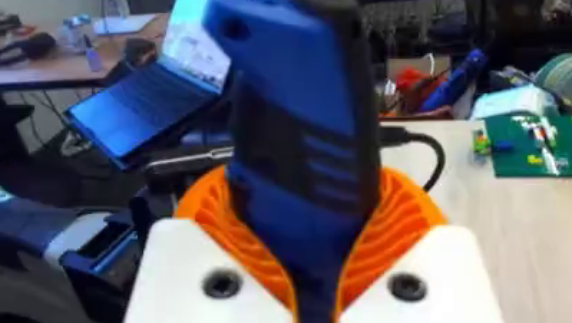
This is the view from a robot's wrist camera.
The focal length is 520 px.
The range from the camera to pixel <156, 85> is 117.6 centimetres.
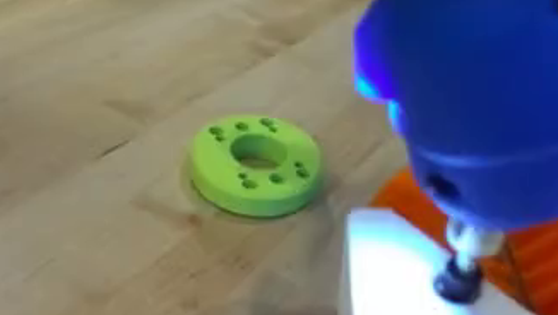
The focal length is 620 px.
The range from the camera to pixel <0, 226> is 36.8 centimetres.
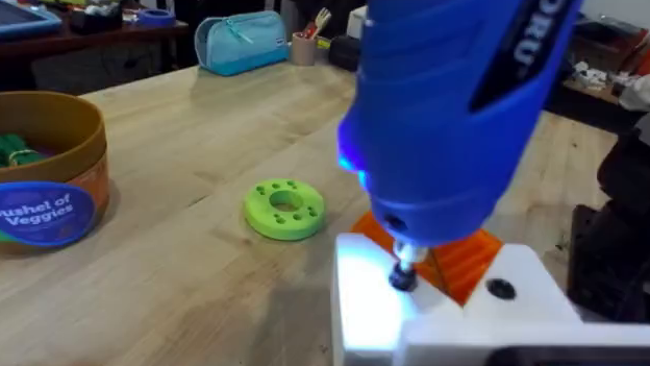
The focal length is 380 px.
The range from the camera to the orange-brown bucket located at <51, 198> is 30.6 centimetres.
